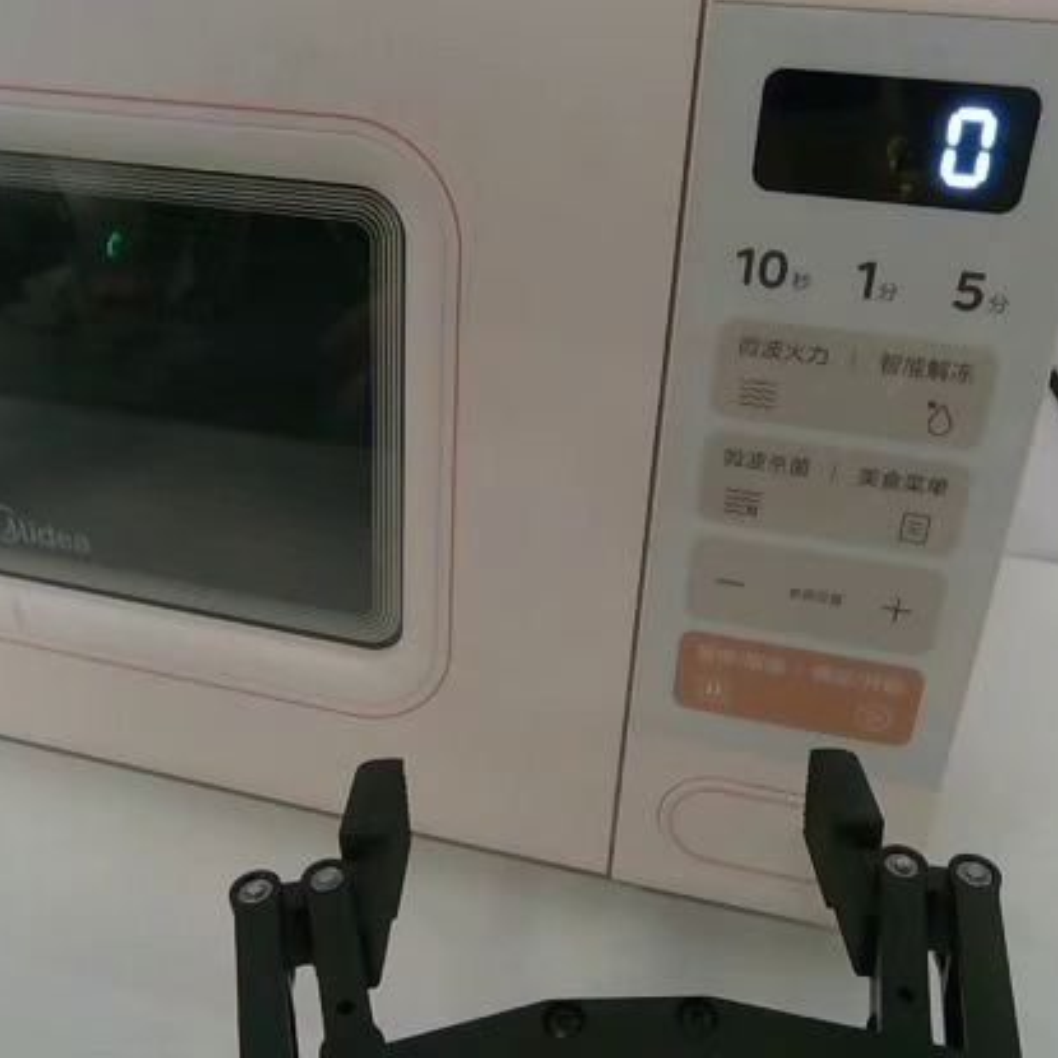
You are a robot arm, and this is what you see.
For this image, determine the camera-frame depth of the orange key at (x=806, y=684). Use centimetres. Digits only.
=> 25
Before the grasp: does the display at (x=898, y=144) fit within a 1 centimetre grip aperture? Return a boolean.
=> False
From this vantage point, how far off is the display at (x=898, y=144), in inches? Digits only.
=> 8
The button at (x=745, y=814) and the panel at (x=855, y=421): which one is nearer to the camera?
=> panel
